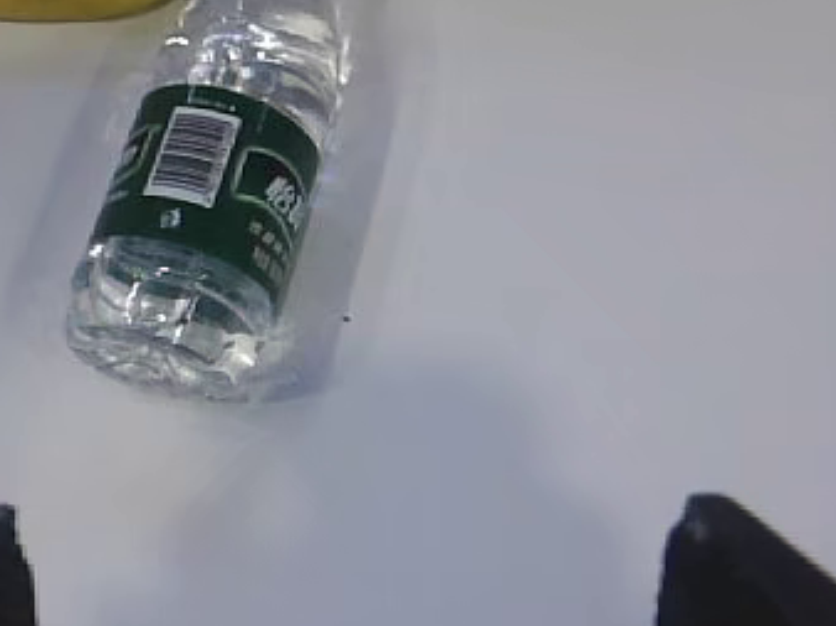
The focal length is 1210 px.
Is the tool tip left of the bottle? Answer yes or no.
=> no
how far ahead of the gripper tips is the bottle along its axis
Give it in centimeters.
=> In the gripper's forward direction, the gap from the tips to the bottle measures 23.9 centimeters.
